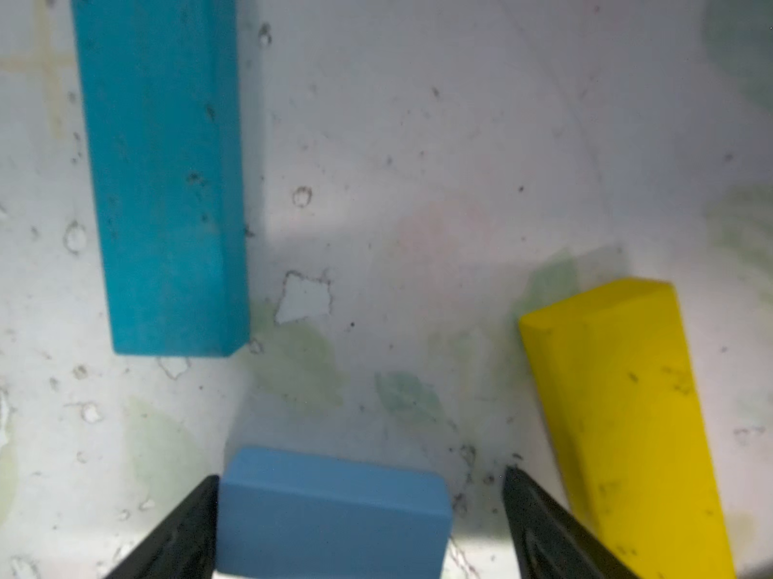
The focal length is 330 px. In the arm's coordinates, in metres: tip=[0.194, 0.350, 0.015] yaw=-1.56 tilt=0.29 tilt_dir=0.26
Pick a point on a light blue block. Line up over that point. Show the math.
Light blue block: pixel (328, 516)
Going straight down, the gripper lands at: (367, 482)
Gap right in the image ≈ -0.009 m
Gap up in the image ≈ 0.001 m
Image right, in the arm's axes = (cos(yaw), sin(yaw)) = (cos(-1.56), sin(-1.56)) = (0.011, -1.000)
Image up, in the arm's axes = (-sin(yaw), cos(yaw)) = (1.000, 0.011)
Move = gap right × image right + gap up × image up = -0.009 × (0.011, -1.000) + 0.001 × (1.000, 0.011) = (0.001, 0.009) m
New position = tip + move = (0.194, 0.350) + (0.001, 0.009) = (0.195, 0.359) m
Distance to move = √(0.001² + 0.009²) = 0.009 m
Lined up before moving (within 0.02 m)? 0.009 < 0.02, so yes
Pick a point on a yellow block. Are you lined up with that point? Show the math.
Yellow block: pixel (624, 426)
Going straight down, the gripper lands at: (367, 482)
Gap right in the image ≈ 0.059 m
Gap up in the image ≈ 0.026 m
Image right, in the arm's axes = (cos(yaw), sin(yaw)) = (cos(-1.56), sin(-1.56)) = (0.011, -1.000)
Image up, in the arm's axes = (-sin(yaw), cos(yaw)) = (1.000, 0.011)
Move = gap right × image right + gap up × image up = 0.059 × (0.011, -1.000) + 0.026 × (1.000, 0.011) = (0.027, -0.059) m
New position = tip + move = (0.194, 0.350) + (0.027, -0.059) = (0.221, 0.291) m
Distance to move = √(0.027² + (-0.059)²) = 0.065 m
Lined up (within 0.02 m)? 0.065 ≥ 0.02, so no
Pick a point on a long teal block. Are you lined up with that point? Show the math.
Long teal block: pixel (168, 175)
Going straight down, the gripper lands at: (367, 482)
Gap right in the image ≈ -0.042 m
Gap up in the image ≈ 0.077 m
Image right, in the arm's axes = (cos(yaw), sin(yaw)) = (cos(-1.56), sin(-1.56)) = (0.011, -1.000)
Image up, in the arm's axes = (-sin(yaw), cos(yaw)) = (1.000, 0.011)
Move = gap right × image right + gap up × image up = -0.042 × (0.011, -1.000) + 0.077 × (1.000, 0.011) = (0.077, 0.043) m
New position = tip + move = (0.194, 0.350) + (0.077, 0.043) = (0.271, 0.393) m
Distance to move = √(0.077² + 0.043²) = 0.088 m
Lined up (within 0.02 m)? 0.088 ≥ 0.02, so no
